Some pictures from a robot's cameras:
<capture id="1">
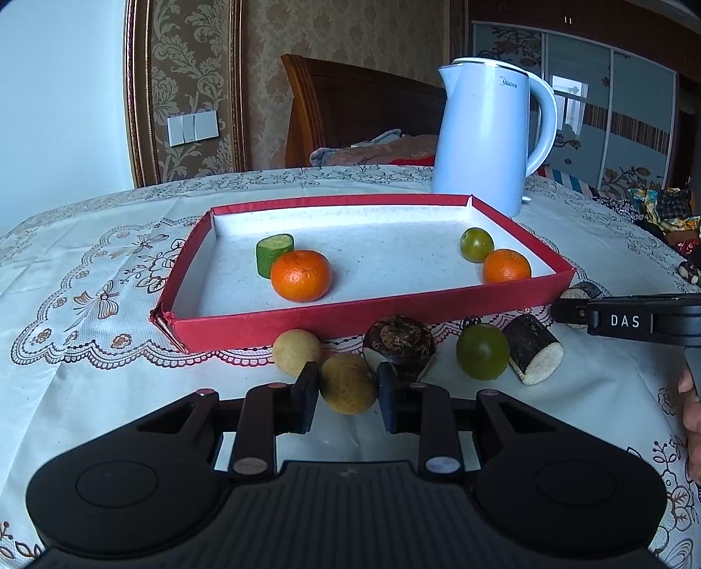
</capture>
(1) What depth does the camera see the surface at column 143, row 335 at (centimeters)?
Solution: roughly 20.6 centimetres
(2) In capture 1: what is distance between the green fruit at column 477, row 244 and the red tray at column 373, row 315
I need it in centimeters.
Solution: roughly 14.5 centimetres
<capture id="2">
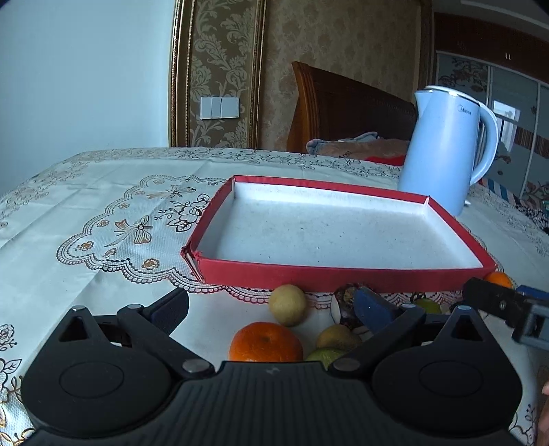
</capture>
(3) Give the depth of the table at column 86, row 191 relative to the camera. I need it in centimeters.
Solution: roughly 37.0 centimetres
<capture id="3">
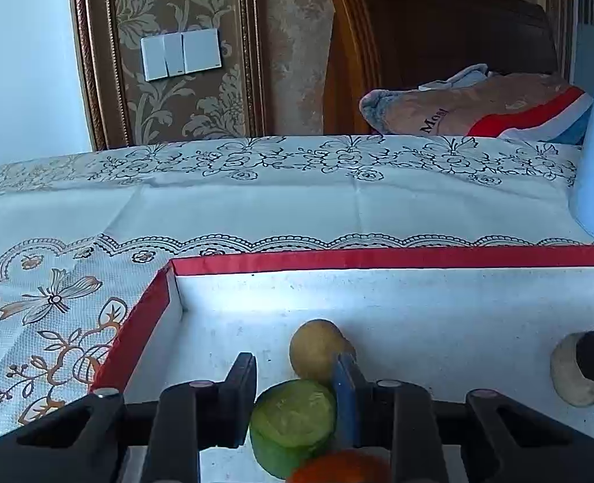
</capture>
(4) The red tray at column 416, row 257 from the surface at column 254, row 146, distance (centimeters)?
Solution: roughly 31.4 centimetres
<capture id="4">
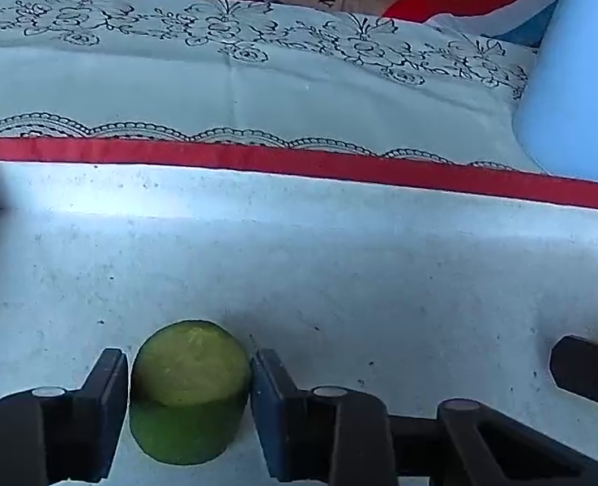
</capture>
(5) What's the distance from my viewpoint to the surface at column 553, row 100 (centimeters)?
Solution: roughly 36.5 centimetres
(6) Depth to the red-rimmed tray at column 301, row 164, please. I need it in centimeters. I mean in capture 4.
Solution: roughly 25.3 centimetres
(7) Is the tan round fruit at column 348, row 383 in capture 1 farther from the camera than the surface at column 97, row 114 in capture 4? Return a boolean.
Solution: false
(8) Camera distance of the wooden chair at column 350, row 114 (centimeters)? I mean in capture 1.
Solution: roughly 130.7 centimetres
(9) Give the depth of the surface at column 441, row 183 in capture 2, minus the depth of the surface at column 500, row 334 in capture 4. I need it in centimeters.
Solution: 15.2 centimetres
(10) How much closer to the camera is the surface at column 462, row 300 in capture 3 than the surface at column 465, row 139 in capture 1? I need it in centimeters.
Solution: 17.8 centimetres
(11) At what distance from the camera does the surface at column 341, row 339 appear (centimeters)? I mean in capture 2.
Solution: roughly 14.9 centimetres
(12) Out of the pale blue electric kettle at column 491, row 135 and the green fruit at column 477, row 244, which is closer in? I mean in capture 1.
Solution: the green fruit
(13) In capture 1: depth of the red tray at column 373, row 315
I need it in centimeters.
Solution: roughly 20.3 centimetres
